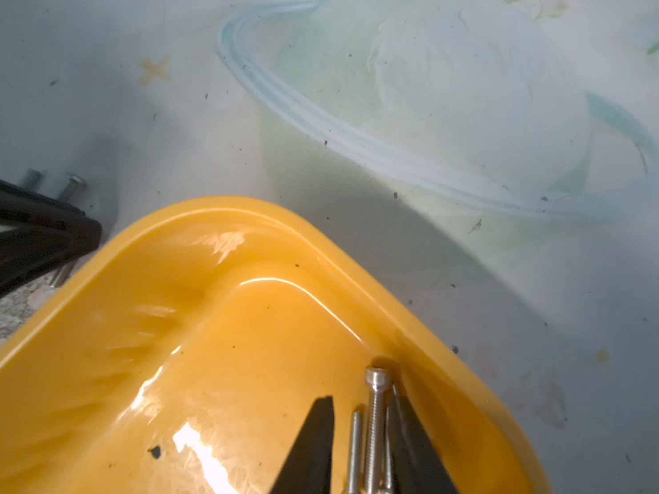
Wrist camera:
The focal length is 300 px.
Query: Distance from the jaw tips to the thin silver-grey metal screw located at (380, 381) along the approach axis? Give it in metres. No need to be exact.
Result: 0.03 metres.
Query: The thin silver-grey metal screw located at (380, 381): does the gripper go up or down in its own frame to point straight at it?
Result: Shift down.
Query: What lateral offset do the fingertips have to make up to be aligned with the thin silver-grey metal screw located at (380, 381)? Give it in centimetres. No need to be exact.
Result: 1 centimetre right.
